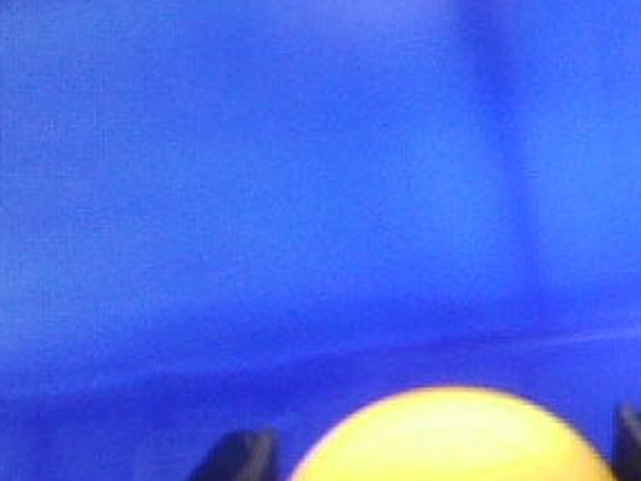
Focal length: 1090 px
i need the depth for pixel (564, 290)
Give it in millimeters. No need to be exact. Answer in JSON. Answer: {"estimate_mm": 164}
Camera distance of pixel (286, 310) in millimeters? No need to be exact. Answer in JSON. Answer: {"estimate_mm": 163}
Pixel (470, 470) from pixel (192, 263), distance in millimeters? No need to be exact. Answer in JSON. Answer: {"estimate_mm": 53}
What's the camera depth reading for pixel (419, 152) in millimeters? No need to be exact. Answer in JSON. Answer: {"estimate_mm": 115}
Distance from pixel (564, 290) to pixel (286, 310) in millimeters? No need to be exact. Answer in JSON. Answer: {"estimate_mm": 42}
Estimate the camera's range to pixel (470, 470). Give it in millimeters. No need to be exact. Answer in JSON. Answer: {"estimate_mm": 102}
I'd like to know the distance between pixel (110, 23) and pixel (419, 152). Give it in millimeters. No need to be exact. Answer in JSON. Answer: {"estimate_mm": 39}
